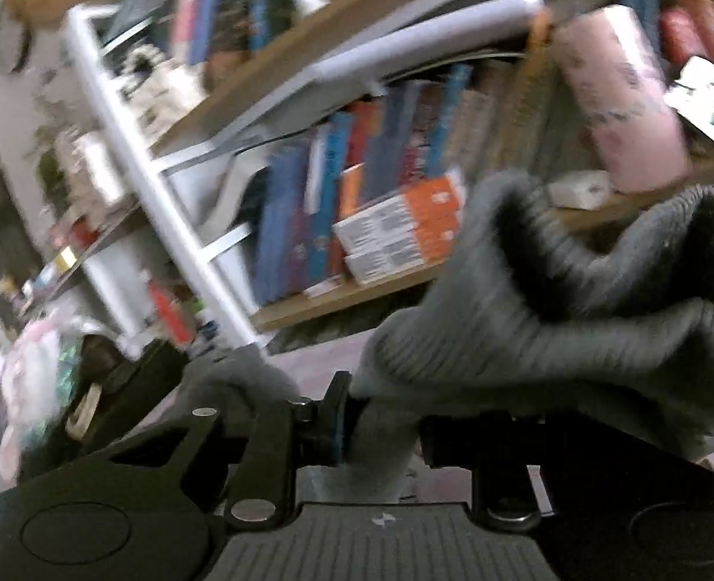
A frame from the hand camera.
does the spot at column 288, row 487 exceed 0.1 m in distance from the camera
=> nope
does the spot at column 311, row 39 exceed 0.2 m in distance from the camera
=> yep
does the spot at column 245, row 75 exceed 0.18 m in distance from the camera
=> yep
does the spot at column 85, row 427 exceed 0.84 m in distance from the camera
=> nope
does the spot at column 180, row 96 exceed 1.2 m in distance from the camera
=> nope
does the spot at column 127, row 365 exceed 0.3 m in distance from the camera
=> yep
